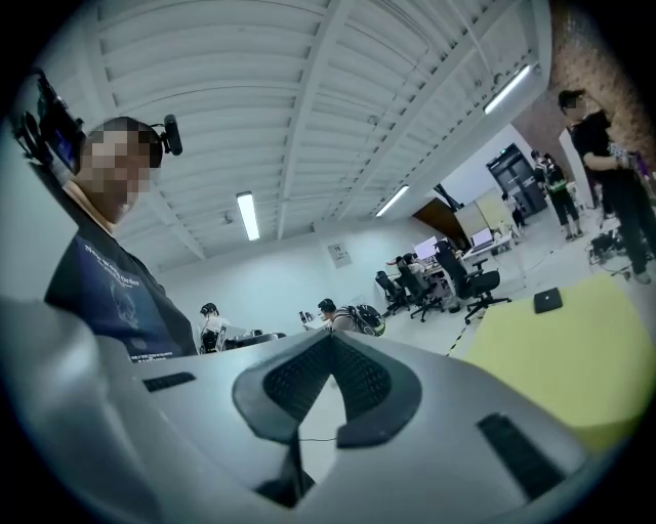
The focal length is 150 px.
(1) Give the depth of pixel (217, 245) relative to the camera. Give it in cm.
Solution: Depth: 294.9cm.
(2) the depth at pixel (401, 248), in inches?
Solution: Looks like 183.6in.
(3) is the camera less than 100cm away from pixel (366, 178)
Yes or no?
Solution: No.
